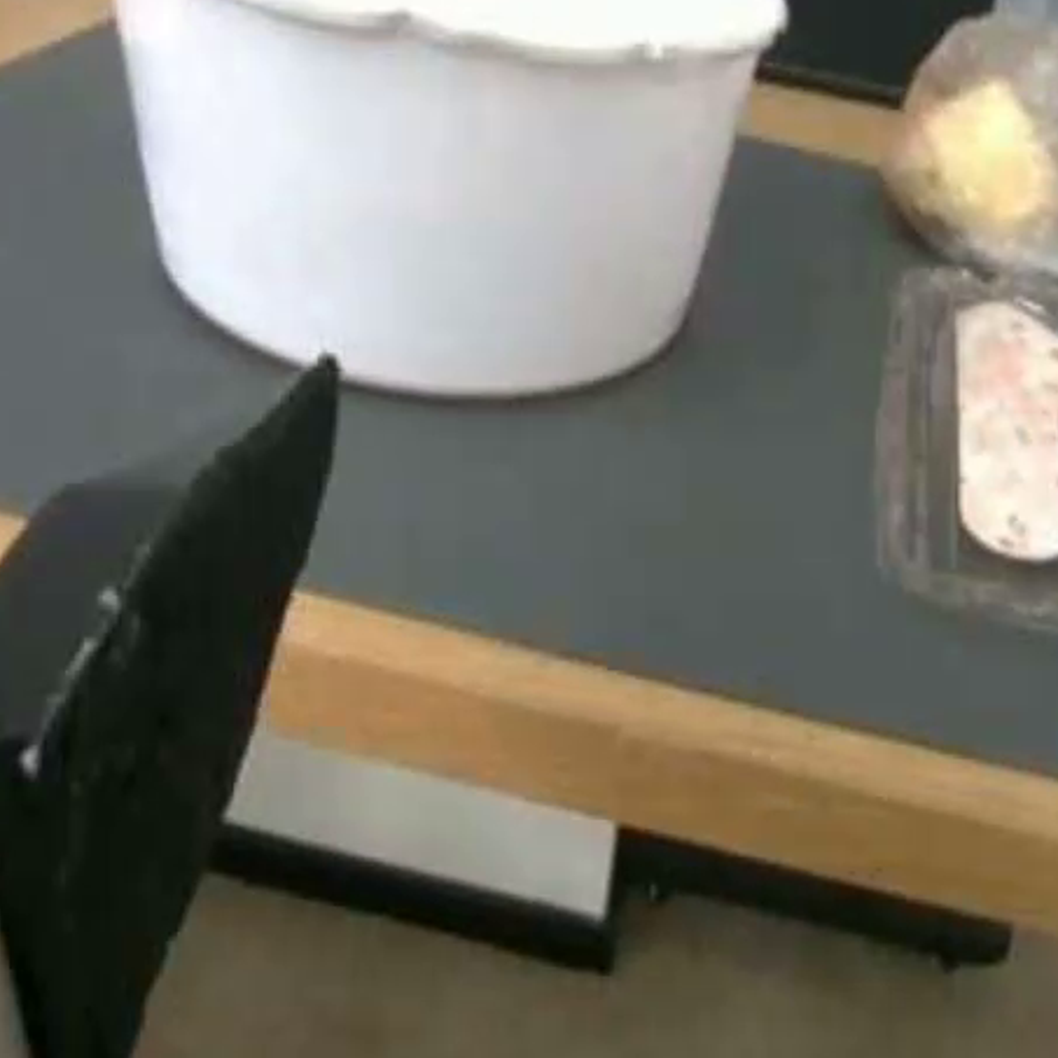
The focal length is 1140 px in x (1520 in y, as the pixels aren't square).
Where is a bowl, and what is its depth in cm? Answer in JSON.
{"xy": [440, 183], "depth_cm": 30.2}
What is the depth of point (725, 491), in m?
0.34
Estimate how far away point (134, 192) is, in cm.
41.5
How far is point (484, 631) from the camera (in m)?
0.27
